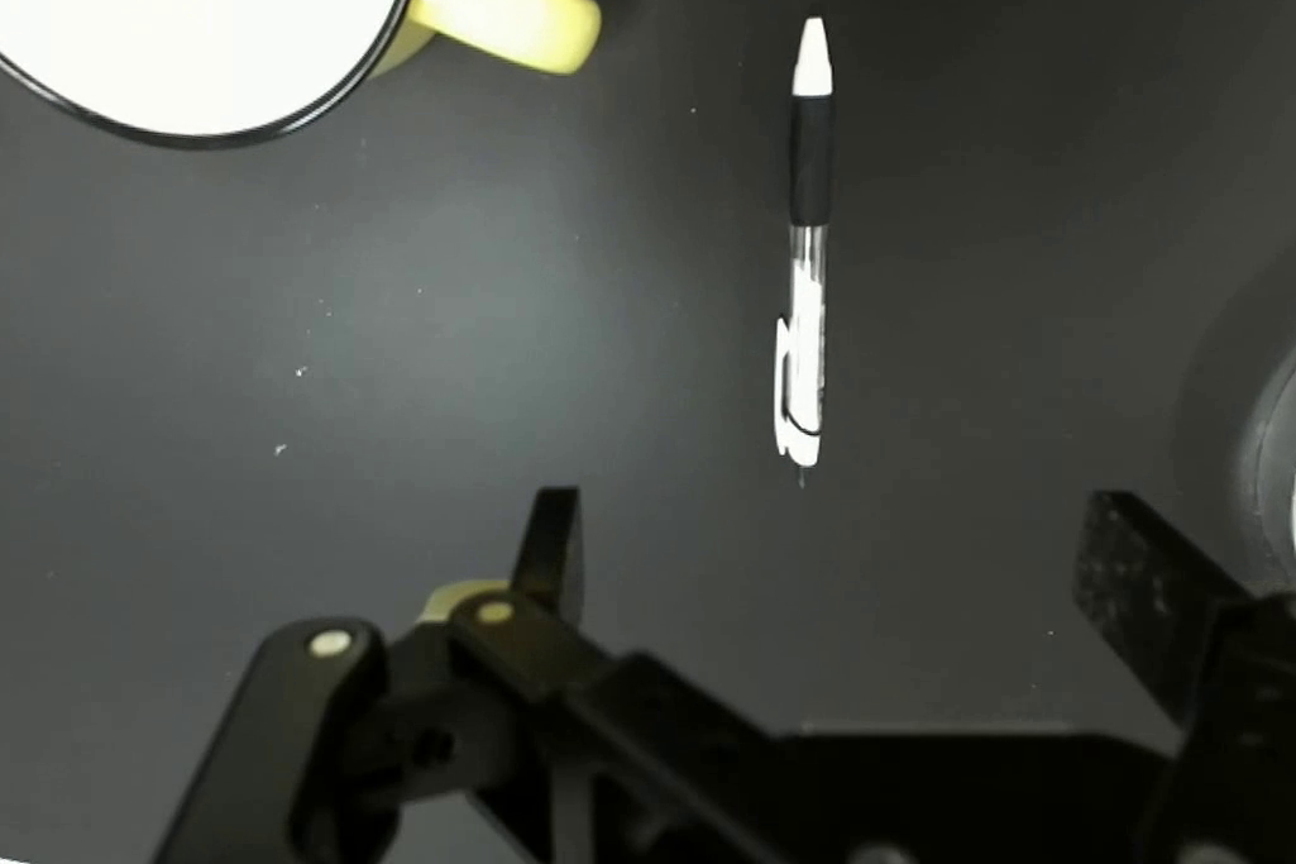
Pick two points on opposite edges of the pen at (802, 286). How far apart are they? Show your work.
Real size ≈ 13.0 cm
Opposite edges: (796, 463), (813, 18)
Apparent size = √((813 − 796)² + (463 − 18)²) = 445 px
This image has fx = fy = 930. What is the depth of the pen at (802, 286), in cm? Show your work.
Distance from the camera = focal length × real size ÷ apparent size = 930 × 13.0 ÷ 445 = 27.2 cm
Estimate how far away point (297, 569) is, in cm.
31.8
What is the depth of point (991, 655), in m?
0.338
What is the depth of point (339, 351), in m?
0.284
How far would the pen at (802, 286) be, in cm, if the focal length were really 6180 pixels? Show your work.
Distance from the camera = focal length × real size ÷ apparent size = 6180 × 13.0 ÷ 445 = 180.5 cm
